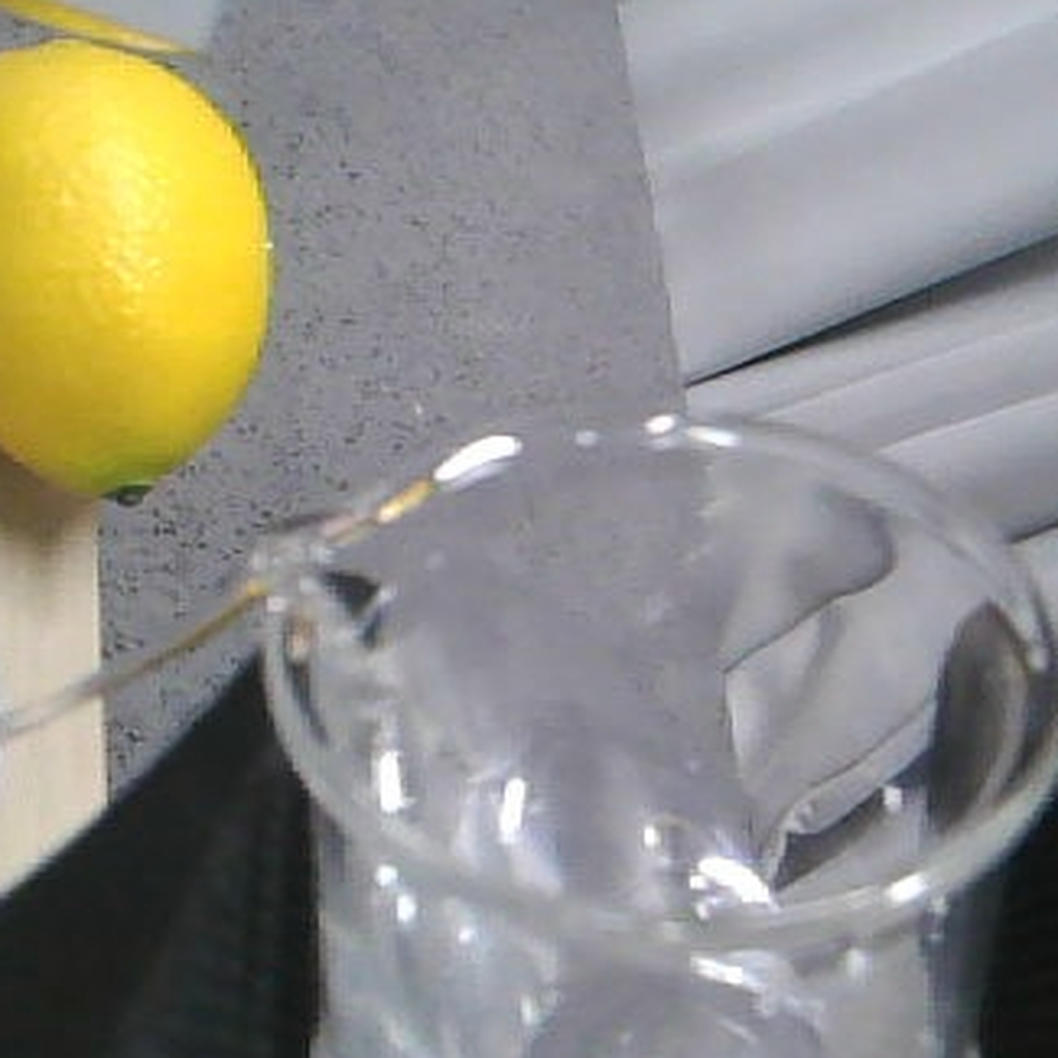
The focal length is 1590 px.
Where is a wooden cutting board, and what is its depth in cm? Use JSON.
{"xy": [17, 538], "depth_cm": 31.2}
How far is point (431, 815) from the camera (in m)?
0.122
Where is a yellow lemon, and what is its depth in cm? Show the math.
Pixel: (89, 196)
Edge pixels: (20, 49), (173, 465)
Size in the image = √((173 − 20)² + (465 − 49)²) = 443 px
True size ≈ 8.1 cm
Distance from the camera = focal length × true size / size in the image = 1590 × 8.1 / 443 = 29.1 cm
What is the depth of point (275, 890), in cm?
9.2
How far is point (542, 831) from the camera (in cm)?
12.9
